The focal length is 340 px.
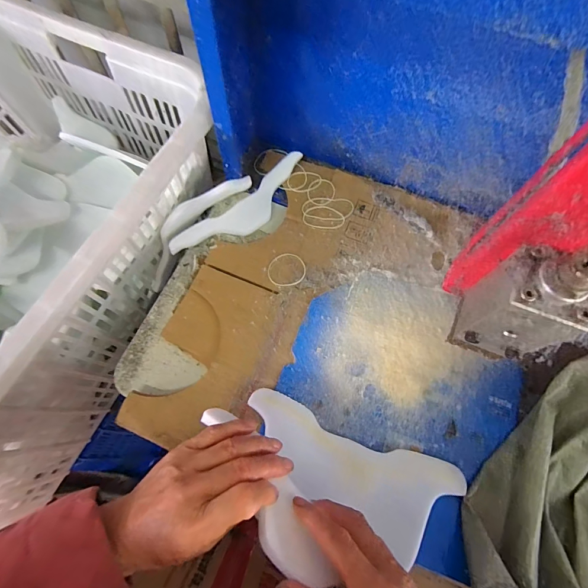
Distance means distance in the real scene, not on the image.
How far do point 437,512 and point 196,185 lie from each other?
58.4 cm

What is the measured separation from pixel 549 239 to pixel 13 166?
27.38 inches

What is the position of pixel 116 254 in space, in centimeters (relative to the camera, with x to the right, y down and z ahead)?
(-25.6, -5.6, 48.1)

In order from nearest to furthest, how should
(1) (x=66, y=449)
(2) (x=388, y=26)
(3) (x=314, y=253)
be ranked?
1. (2) (x=388, y=26)
2. (3) (x=314, y=253)
3. (1) (x=66, y=449)

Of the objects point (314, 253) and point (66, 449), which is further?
point (66, 449)

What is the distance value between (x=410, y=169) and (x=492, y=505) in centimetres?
46.1

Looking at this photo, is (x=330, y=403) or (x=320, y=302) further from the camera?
(x=320, y=302)

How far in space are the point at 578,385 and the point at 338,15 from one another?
49.8 centimetres

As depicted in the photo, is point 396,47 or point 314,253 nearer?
point 396,47

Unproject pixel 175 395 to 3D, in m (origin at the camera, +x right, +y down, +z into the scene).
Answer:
(-0.156, 0.133, 0.440)

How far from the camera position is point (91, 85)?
624 mm

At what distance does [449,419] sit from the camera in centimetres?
43.4

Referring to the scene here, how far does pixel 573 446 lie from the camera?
1.233 feet

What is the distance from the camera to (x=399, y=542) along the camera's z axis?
362 mm

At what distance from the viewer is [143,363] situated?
1.520ft

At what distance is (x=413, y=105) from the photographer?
44.6 centimetres

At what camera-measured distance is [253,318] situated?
18.85 inches

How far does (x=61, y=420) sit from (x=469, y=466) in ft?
1.987

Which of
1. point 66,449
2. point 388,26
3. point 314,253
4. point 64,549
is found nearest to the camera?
point 64,549

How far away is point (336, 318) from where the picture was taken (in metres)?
0.475

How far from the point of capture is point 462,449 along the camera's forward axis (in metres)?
0.422

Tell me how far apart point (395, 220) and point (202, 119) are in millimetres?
322

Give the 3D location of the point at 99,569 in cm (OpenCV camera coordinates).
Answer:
(-14.4, 20.4, 24.5)
